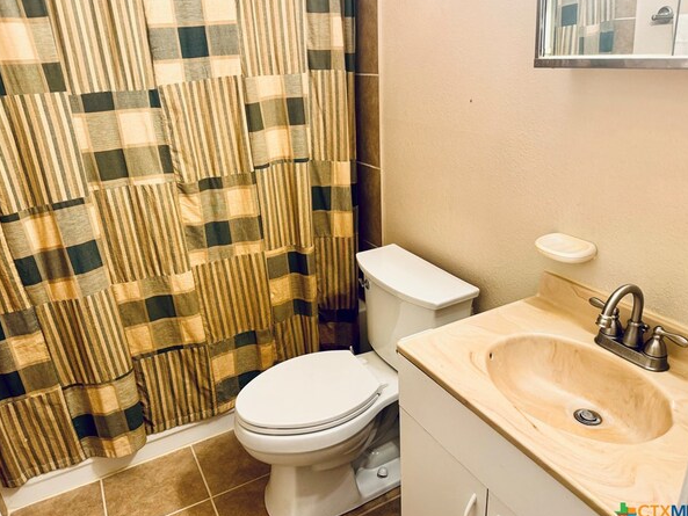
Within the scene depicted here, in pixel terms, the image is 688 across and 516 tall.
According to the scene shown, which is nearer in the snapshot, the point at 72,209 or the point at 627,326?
the point at 627,326

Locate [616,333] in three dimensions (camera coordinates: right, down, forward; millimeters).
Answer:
(604, 167, 1155)

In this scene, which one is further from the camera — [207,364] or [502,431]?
[207,364]

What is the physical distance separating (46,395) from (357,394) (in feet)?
3.36

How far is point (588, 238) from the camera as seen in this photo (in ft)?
4.12

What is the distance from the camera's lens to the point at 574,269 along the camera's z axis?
1311 mm

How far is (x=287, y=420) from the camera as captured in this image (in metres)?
1.52

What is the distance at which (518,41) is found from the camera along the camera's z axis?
1.31 meters

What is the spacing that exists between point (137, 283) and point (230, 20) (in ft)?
2.97

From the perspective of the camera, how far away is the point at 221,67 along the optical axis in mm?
1680

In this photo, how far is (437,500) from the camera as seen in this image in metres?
1.24

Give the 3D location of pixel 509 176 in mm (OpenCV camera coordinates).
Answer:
(451, -221, 1422)

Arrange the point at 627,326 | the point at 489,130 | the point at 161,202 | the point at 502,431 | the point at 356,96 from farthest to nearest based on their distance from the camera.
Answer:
the point at 356,96 > the point at 161,202 > the point at 489,130 > the point at 627,326 > the point at 502,431

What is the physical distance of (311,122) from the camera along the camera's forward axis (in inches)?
75.4

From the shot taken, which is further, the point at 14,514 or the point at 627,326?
the point at 14,514

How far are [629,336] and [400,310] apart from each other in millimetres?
690

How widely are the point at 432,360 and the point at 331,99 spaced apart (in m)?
1.13

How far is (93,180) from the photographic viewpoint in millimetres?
1627

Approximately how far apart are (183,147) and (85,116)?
0.29 meters

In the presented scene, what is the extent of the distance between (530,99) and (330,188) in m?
0.89

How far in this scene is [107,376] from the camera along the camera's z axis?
177cm

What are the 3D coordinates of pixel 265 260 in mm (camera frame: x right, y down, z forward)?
(-295, 9, 1969)

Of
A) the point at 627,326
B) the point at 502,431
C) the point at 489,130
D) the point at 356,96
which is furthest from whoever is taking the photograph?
the point at 356,96
